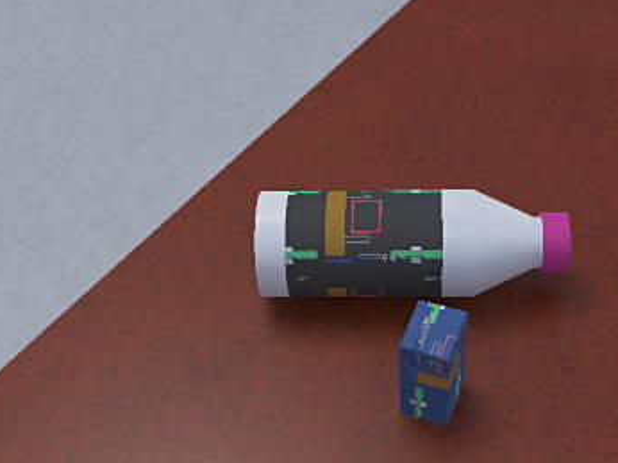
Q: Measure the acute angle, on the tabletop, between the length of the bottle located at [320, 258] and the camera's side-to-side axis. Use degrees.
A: 4
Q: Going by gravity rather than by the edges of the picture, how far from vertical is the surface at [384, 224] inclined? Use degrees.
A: 68
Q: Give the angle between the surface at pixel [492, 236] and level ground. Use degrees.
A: 42
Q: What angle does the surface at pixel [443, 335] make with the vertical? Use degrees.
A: 90
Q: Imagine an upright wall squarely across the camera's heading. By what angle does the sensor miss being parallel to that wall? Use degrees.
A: 46
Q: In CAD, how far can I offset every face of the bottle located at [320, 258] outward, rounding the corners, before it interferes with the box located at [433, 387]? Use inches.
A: 1.2
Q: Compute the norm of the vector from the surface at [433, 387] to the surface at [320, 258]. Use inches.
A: 3.5
